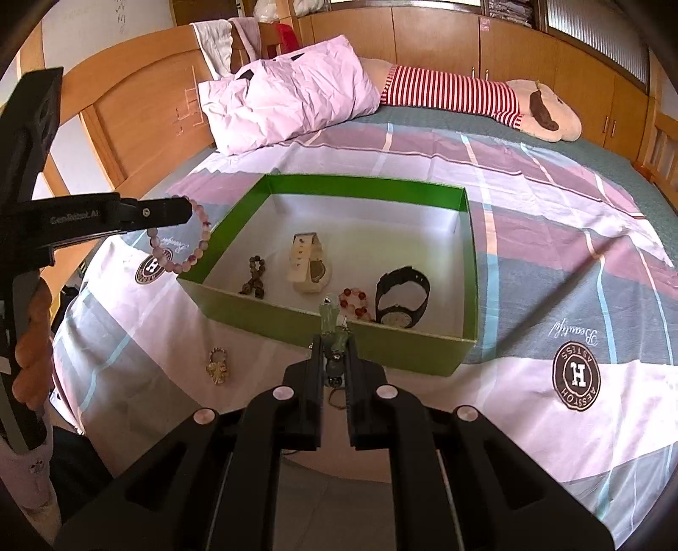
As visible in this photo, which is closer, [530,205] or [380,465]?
[380,465]

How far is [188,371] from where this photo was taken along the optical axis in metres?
0.241

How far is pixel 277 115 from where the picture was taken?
1.961 feet

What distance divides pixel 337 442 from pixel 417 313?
13.6cm

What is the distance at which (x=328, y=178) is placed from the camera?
1.080 ft

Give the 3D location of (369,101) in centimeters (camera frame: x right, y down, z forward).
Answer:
(11.1, -55.4, 69.2)

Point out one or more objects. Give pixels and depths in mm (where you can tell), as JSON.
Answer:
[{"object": "green box", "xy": [365, 187], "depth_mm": 323}, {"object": "pink bead bracelet", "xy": [187, 244]}]

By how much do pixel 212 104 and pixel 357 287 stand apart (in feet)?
2.291

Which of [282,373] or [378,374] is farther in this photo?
[282,373]

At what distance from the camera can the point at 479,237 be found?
319mm

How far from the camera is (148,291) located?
33.1cm

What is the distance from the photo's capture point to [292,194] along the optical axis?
0.367 m

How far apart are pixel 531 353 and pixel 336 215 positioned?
1.009 ft

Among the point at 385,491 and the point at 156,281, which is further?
the point at 156,281

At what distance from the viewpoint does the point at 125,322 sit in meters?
0.295

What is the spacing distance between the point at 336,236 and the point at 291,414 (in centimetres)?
29.5

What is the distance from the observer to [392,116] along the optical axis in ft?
2.398

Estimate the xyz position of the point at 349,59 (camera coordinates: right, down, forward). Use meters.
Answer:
(0.047, -0.693, 0.621)
